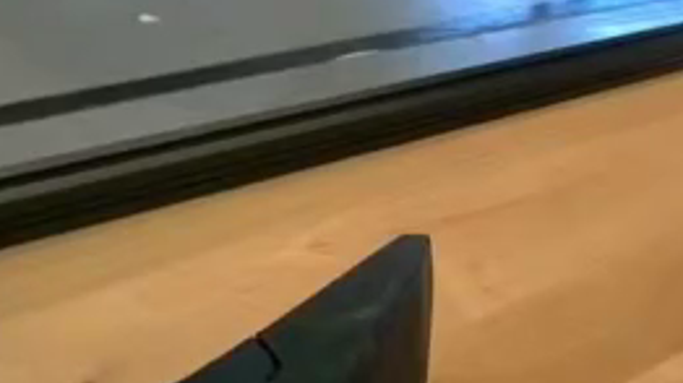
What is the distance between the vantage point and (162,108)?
74.52 inches

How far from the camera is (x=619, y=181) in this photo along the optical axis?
1.251ft

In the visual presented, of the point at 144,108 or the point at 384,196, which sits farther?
the point at 144,108

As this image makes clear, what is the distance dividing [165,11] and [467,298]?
6.615 ft

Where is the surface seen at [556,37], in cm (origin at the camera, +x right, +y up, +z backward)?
(61.5, 43.9, -233.1)

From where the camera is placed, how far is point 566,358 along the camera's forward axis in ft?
0.98

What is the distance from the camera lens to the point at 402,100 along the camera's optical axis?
0.39 metres

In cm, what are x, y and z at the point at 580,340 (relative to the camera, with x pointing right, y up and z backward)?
(8.8, -5.5, -30.6)

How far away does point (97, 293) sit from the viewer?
30.8 centimetres

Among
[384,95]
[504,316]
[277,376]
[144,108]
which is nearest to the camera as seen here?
[277,376]

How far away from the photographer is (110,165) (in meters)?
0.34

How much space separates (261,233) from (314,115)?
65 mm

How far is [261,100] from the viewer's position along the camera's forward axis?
6.424 ft

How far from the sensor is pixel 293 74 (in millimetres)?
2049

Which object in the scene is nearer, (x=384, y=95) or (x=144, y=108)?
(x=384, y=95)

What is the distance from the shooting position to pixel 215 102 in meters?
1.93

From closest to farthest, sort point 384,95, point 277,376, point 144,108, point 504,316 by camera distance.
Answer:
point 277,376 < point 504,316 < point 384,95 < point 144,108

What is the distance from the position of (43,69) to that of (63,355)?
1788mm

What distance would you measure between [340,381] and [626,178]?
1.121 ft

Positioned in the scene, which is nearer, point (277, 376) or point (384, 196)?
point (277, 376)

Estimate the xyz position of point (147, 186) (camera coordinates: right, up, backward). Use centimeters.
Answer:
(-7.2, 0.3, -34.3)

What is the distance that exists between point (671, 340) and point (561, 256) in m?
0.06

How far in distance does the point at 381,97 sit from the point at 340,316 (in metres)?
0.31
